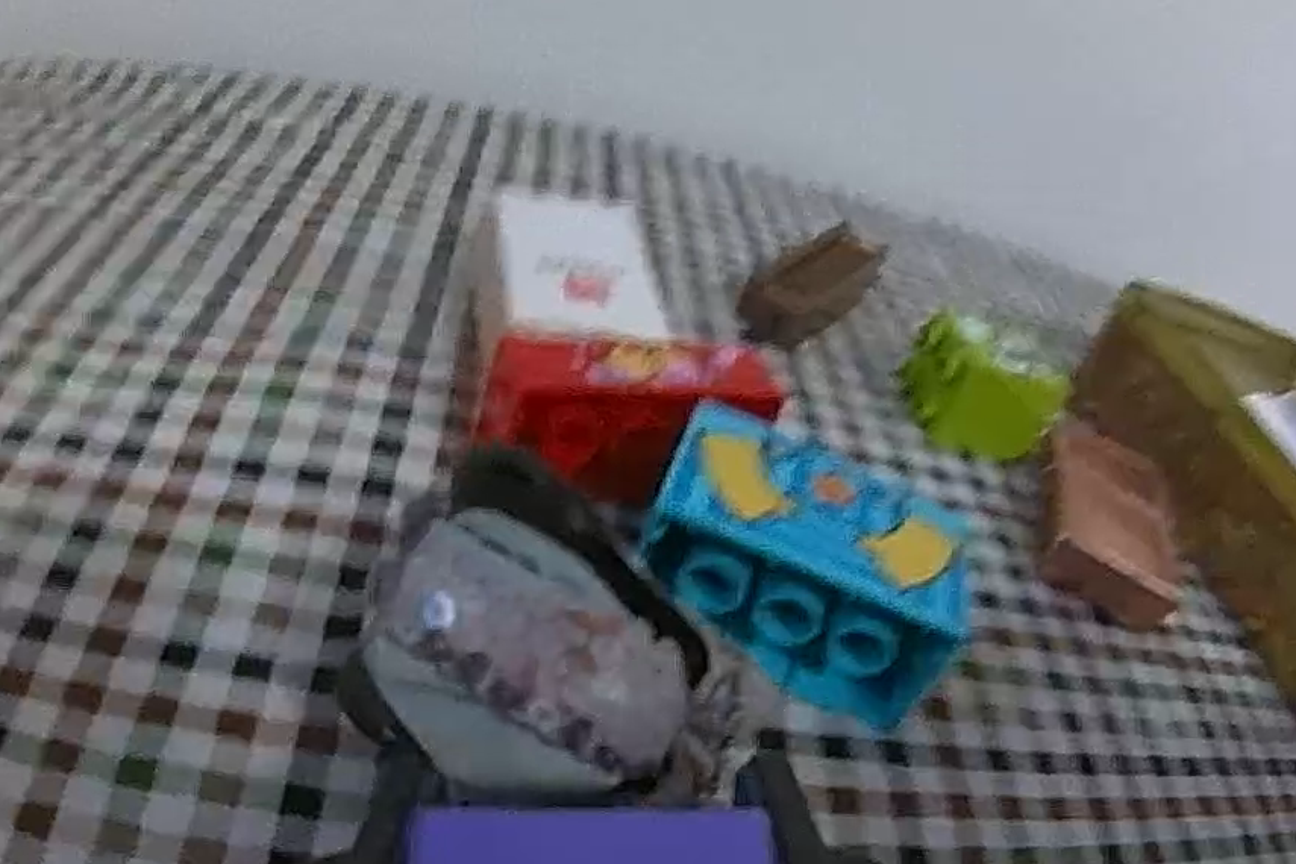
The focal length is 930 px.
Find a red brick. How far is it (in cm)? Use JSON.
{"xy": [614, 405], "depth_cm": 18.1}
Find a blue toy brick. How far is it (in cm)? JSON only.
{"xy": [804, 572], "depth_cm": 15.9}
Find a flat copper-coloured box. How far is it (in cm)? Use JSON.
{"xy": [1105, 520], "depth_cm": 23.2}
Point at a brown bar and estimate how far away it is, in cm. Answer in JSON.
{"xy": [813, 284], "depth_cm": 28.6}
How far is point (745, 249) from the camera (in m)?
0.320
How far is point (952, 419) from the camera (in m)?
0.253
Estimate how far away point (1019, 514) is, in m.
0.247
